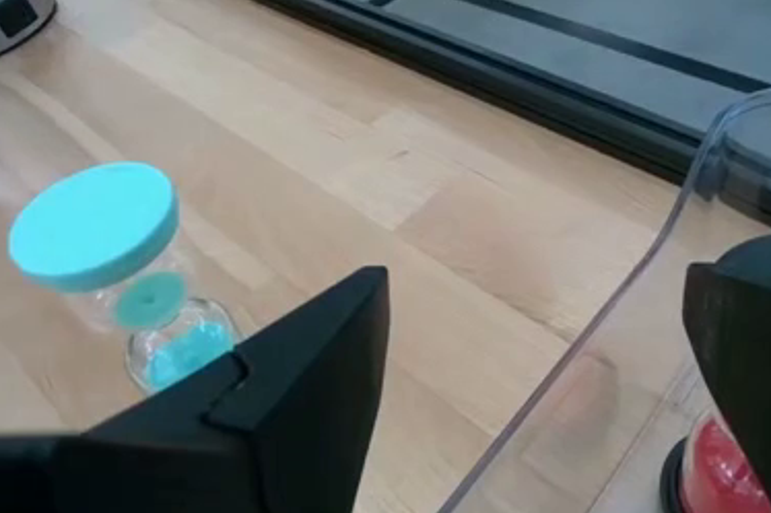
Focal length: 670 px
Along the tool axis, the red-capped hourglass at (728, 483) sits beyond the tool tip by 4.1 cm.
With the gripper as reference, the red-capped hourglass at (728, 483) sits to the right.
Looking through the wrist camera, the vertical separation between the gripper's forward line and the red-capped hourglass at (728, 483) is 8.0 cm down.
